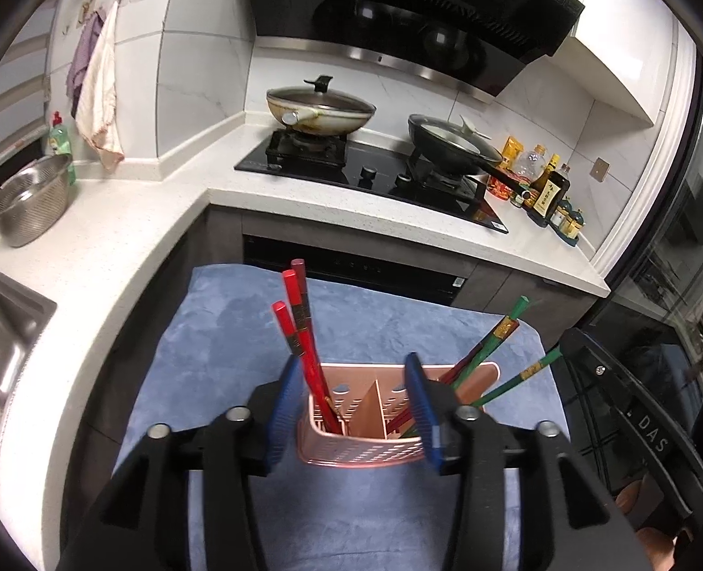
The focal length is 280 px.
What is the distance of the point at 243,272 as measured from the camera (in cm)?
45.3

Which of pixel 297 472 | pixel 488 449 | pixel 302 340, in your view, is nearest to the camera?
pixel 488 449

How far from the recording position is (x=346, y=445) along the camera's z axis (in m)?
0.20

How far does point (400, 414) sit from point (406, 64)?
100.3 centimetres

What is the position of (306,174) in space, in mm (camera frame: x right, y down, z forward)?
(-110, -270, 642)

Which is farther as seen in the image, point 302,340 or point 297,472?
point 297,472

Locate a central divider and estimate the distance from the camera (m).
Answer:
(368, 412), 0.254 m

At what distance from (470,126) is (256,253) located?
691 mm

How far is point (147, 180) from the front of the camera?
19.31 inches

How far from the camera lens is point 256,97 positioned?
85.9 centimetres

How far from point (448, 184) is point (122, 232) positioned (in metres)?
0.85

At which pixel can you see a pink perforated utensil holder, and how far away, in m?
[361,442], 0.186 m

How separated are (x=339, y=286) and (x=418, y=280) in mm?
309

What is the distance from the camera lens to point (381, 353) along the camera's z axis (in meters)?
0.40

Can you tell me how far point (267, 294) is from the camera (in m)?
0.43

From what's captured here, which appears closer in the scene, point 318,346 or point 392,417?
point 392,417

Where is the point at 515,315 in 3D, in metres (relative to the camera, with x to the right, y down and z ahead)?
(0.130, 0.024, 0.195)

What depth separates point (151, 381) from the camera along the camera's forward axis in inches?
11.13

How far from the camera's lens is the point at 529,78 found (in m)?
0.72
